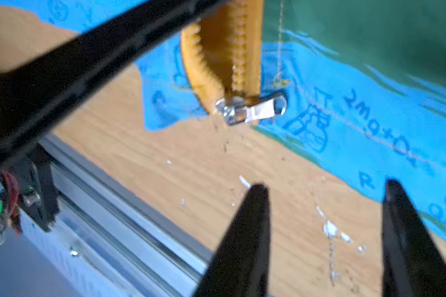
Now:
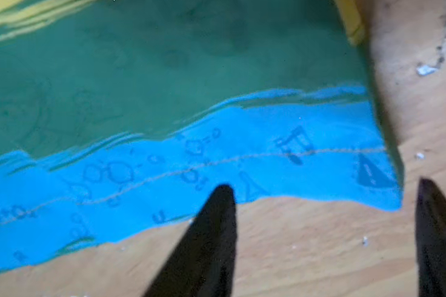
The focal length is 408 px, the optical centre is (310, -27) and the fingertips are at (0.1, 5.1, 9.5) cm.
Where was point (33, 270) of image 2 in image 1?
[328, 181]
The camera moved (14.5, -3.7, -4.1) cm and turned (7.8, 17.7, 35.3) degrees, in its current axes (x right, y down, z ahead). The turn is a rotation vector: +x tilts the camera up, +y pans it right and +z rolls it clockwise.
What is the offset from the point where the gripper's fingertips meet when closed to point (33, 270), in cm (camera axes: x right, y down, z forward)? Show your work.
Match in image 1: (328, 181)
Lens distortion: small
Without the rotation = (328, 181) rotated by (-7.8, -17.7, -35.3) degrees = (349, 235)
Parallax in x = 349 - 33 = 316 px
Pixels from centre = 349 - 310 = 39 px
Depth = (focal length × move right - pixels from centre × move ahead) / parallax = (408 × 14.5 - 39 × (-4.1)) / 316 = (5916 - (-159.9)) / 316 = 6075.9 / 316 = 19.2 cm
Right of the camera ≈ -13.1 cm
Down from the camera ≈ 13.1 cm
Offset = (right, down, depth) - fingertips = (-13.1, 13.1, 19.2) - (0.1, 5.1, 9.5) = (-13.2, 8.0, 9.7) cm
Between the fingers? no
